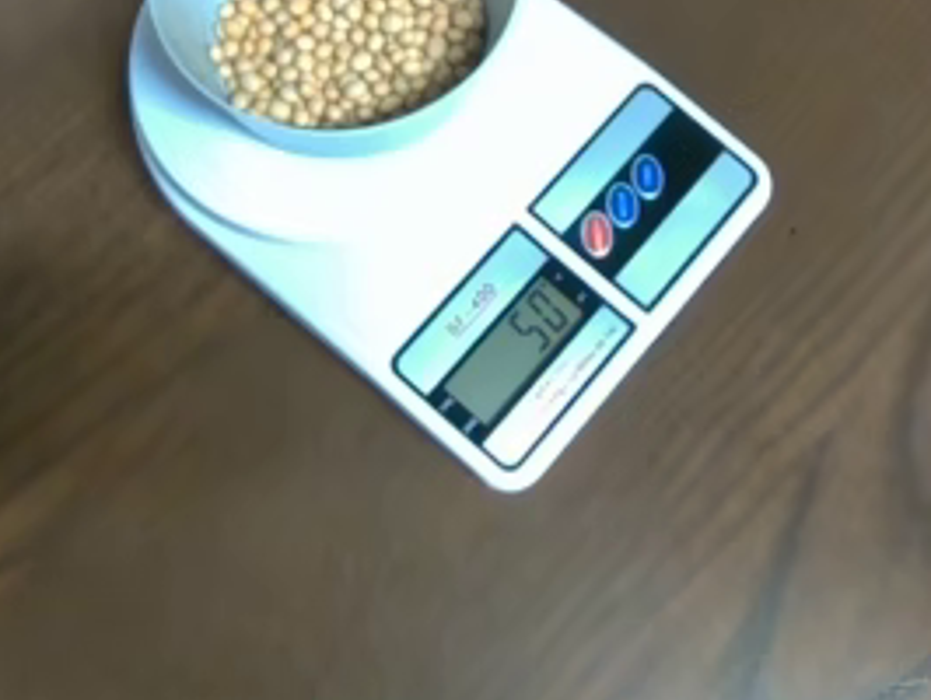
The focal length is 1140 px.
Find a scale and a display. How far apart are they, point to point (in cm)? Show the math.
Scale: at (488, 257), depth ≈ 39.7 cm
Display: at (488, 379), depth ≈ 38.7 cm
Difference across the image ≈ 4.2 cm
Depth difference = 39.7 - 38.7 = 1.0 cm
Straight-line distance = √(difference across the image² + depth difference²) = √(4.2² + 1.0²) = 4.3 cm
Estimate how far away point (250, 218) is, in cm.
38.8
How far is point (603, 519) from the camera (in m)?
0.389
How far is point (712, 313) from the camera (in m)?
0.412
